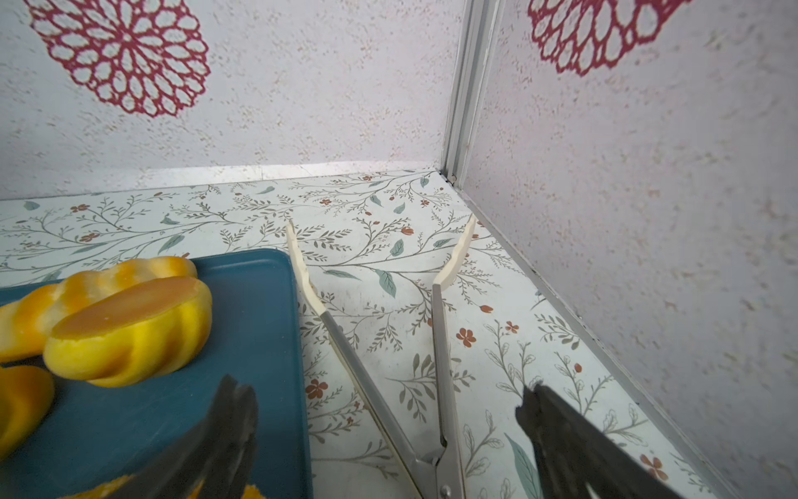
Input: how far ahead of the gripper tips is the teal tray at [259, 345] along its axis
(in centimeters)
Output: About 10.1 centimeters.
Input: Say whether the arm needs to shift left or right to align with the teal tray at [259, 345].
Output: Left, that's it.
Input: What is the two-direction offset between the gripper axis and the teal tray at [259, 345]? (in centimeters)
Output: It's 10.6 centimeters to the left and 7.8 centimeters down.
